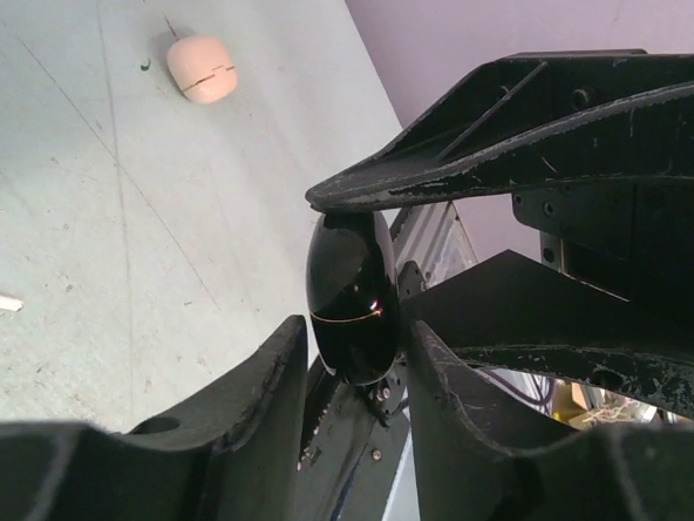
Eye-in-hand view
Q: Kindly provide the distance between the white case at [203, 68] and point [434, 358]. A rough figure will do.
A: approx 31 centimetres
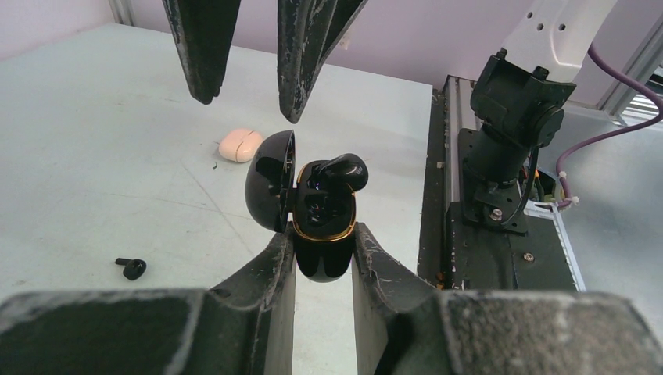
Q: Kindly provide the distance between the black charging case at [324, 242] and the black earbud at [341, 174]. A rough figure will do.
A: approx 3 centimetres
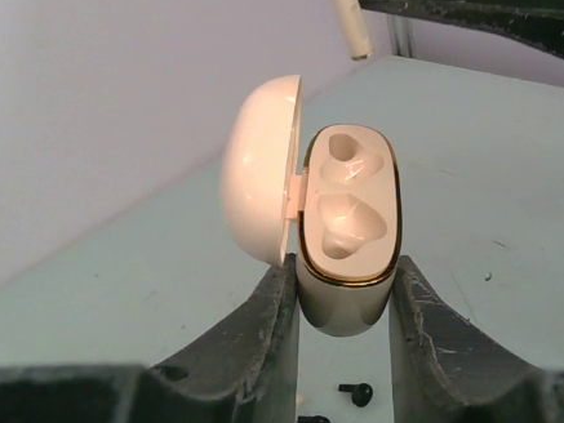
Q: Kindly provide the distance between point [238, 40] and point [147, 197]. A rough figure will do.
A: approx 25 centimetres
